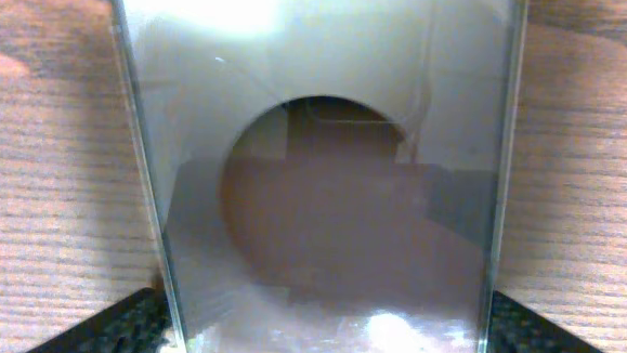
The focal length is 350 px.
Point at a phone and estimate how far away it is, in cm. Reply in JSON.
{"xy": [323, 103], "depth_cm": 7.5}
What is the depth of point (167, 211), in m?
0.083
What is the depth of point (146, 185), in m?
0.086
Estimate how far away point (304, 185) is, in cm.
8.1
